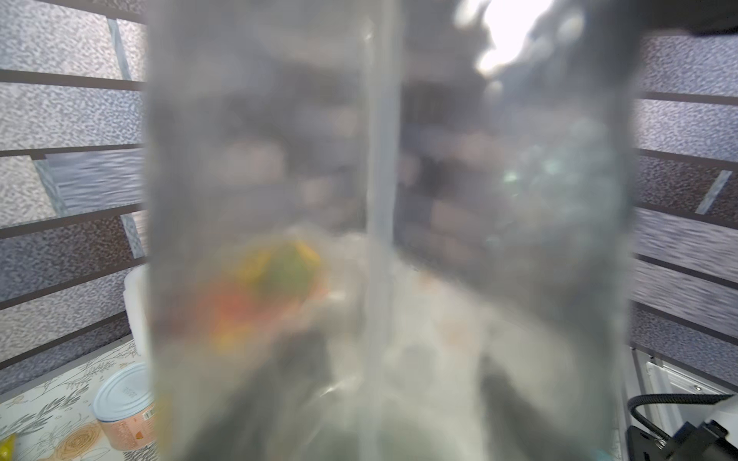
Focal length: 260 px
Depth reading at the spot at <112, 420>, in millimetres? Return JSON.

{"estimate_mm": 295}

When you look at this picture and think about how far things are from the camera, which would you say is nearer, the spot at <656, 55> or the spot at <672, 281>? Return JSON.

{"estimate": "spot at <656, 55>"}

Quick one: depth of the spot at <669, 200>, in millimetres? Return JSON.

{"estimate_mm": 461}

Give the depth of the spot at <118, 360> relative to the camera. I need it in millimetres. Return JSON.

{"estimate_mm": 418}

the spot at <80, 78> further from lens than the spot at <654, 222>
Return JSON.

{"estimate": false}

